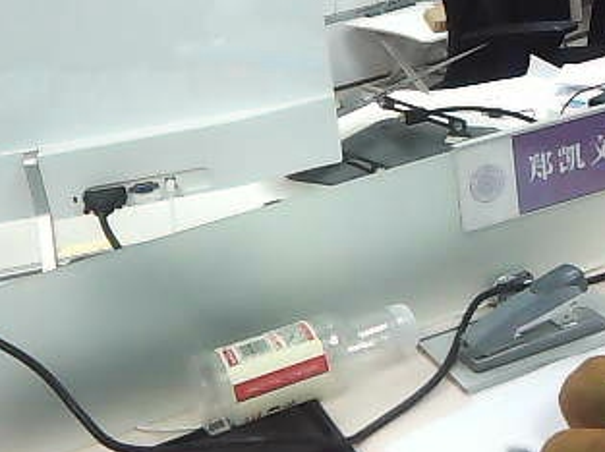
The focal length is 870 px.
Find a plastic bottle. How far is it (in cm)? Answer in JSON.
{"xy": [283, 367], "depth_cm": 71.9}
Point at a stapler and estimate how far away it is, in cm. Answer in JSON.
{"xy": [542, 319], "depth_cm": 76.1}
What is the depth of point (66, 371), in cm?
73.8
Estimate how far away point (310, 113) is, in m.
0.893
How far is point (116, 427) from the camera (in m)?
0.762
